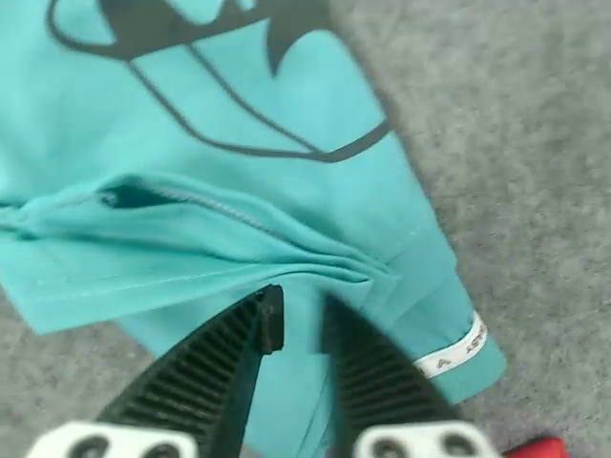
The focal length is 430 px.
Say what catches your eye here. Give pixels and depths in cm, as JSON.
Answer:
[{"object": "small white tag", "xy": [456, 348], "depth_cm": 17.4}]

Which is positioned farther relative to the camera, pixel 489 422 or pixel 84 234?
pixel 489 422

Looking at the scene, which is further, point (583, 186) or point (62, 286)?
point (583, 186)

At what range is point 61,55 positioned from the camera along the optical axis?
13.3cm

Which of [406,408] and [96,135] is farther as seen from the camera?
[96,135]

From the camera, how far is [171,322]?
0.548 ft

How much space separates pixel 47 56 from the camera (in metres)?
0.13

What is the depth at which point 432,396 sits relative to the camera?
8.7 centimetres

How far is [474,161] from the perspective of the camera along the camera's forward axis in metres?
0.17

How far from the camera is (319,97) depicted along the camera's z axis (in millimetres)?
145

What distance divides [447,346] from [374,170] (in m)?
0.08

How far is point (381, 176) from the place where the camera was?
6.06 inches

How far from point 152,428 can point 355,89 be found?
117 mm

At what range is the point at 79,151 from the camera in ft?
0.47

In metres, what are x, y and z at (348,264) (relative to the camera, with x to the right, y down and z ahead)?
(0.012, 0.013, 0.156)

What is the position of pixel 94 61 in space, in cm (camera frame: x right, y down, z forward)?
(-6.9, -5.3, 13.5)

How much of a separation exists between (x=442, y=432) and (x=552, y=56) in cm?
14.3
